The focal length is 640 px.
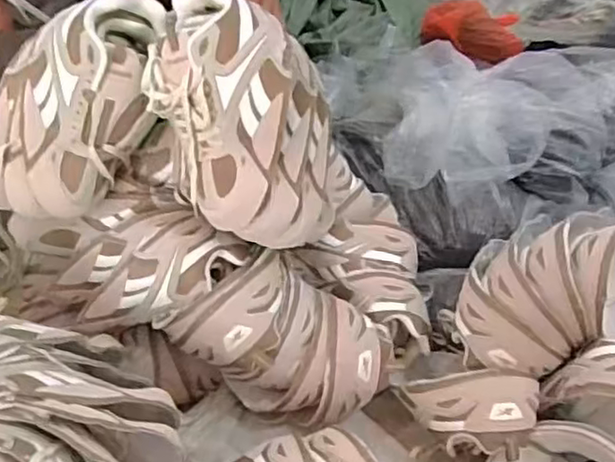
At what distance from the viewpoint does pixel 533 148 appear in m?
0.95

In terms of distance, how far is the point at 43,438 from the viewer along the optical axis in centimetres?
58.5

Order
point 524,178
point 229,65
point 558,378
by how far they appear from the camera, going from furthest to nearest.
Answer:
point 524,178
point 558,378
point 229,65

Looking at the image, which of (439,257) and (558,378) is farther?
(439,257)

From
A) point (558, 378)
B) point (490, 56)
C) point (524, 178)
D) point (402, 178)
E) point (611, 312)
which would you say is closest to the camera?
point (558, 378)

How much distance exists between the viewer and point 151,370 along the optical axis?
32.81 inches

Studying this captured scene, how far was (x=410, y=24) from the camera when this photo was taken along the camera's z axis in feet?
4.96

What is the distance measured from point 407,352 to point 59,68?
1.855ft

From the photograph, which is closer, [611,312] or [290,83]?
[290,83]

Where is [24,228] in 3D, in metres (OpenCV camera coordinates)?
(-0.340, -0.003, 0.768)

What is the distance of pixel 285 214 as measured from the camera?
73.2 cm

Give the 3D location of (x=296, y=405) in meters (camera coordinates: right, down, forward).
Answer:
(-0.014, 0.220, 0.804)

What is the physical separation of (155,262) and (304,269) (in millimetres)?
230

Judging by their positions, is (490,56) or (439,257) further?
(490,56)

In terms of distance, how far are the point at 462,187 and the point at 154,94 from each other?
53.1 cm

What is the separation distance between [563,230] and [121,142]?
0.54 meters

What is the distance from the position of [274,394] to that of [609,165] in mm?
743

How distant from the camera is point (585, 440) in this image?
71.3 cm

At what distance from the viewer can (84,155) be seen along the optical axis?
2.316 feet

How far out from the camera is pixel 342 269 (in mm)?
896

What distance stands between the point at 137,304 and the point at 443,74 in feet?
1.94

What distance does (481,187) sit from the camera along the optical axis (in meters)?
1.06

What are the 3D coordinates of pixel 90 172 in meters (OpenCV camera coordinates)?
(-0.242, -0.065, 0.718)
